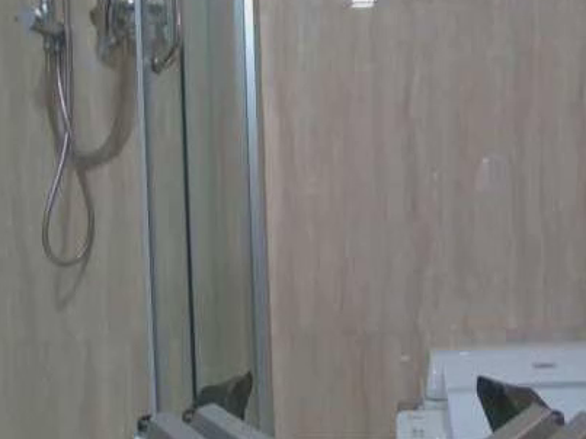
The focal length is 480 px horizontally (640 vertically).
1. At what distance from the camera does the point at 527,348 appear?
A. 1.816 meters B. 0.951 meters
B
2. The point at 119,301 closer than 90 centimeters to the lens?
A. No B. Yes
A
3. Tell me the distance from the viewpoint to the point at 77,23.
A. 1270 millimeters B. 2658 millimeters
A
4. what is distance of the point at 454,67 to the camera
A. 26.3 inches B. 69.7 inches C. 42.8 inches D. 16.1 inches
C
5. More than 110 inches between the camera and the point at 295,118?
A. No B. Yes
A
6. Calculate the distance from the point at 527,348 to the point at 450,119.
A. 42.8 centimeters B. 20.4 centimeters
A
